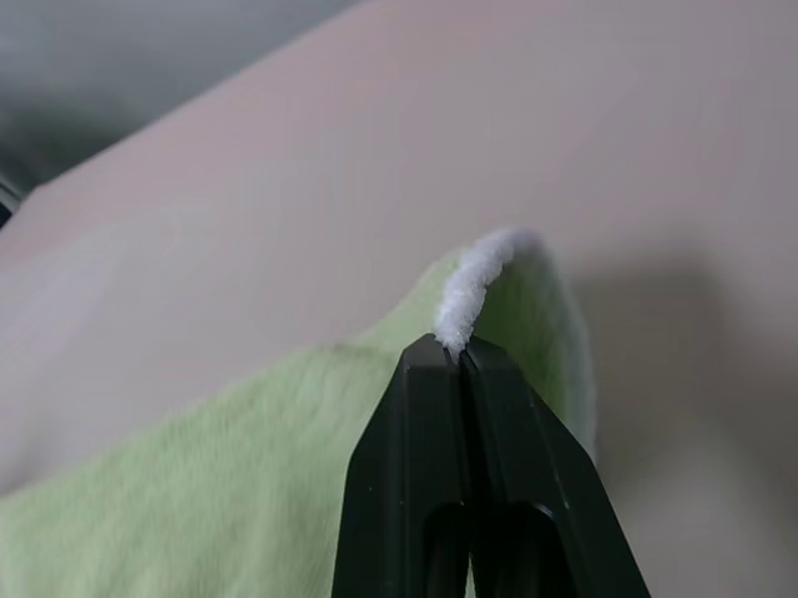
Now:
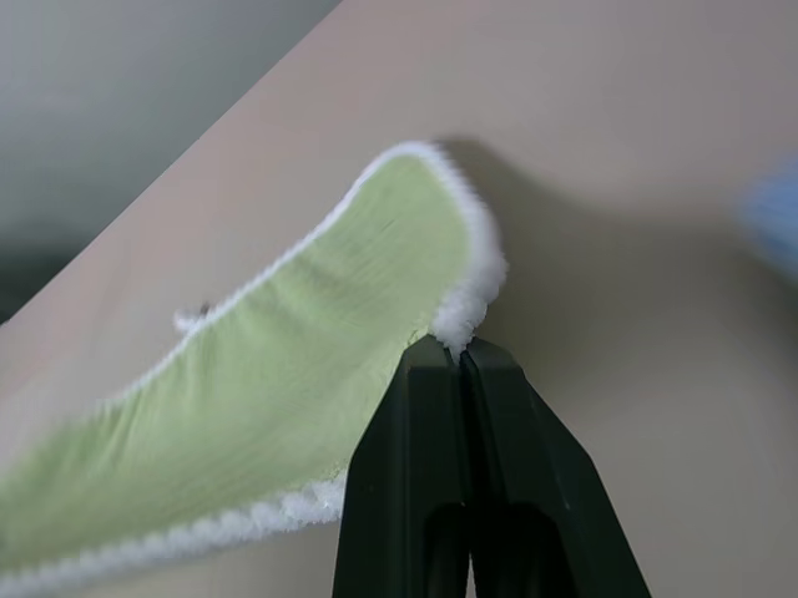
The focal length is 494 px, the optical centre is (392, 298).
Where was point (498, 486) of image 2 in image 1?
on the gripper
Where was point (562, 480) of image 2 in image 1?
on the gripper
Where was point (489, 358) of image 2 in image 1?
on the gripper
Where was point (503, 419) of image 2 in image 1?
on the gripper
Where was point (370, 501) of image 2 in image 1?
on the gripper
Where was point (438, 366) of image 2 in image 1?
on the gripper
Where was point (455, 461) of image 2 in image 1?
on the gripper
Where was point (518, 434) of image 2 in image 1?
on the gripper
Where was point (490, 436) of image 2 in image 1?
on the gripper
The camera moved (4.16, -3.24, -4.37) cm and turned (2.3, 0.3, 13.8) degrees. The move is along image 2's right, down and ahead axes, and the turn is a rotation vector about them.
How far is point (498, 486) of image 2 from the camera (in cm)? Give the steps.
Match in image 1: it moves with the camera, so can't triangulate
Depth ~ 6.0 cm
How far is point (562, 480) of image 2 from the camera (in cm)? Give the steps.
Match in image 1: it moves with the camera, so can't triangulate
Depth ~ 6.1 cm
